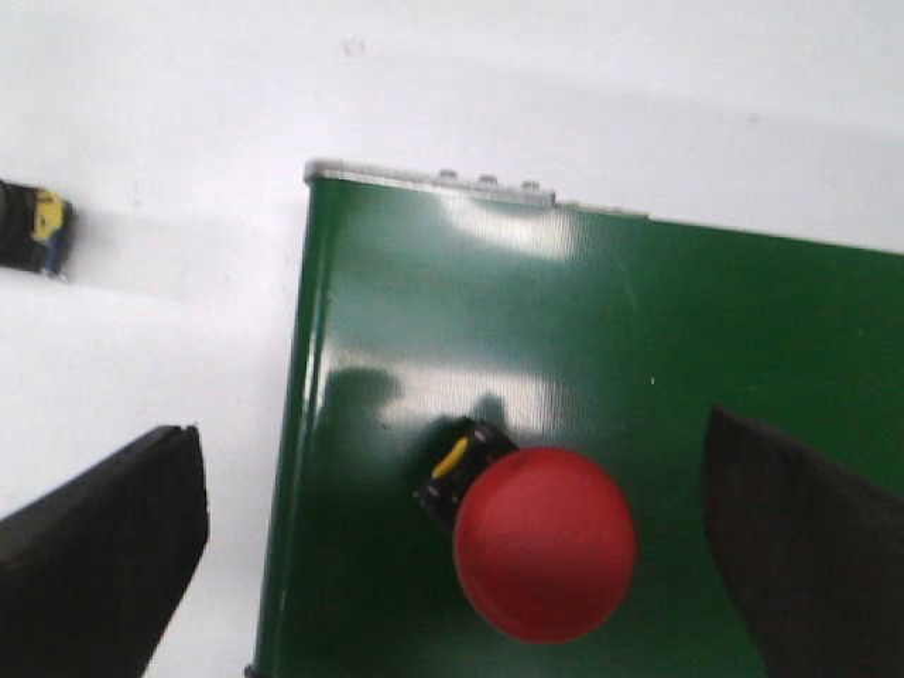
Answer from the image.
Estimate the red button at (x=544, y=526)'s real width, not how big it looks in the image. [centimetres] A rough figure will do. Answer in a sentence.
Edge to edge, the red button at (x=544, y=526) spans 4 centimetres.
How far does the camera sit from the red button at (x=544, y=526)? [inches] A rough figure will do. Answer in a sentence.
The red button at (x=544, y=526) has a depth from the camera of 6 inches.
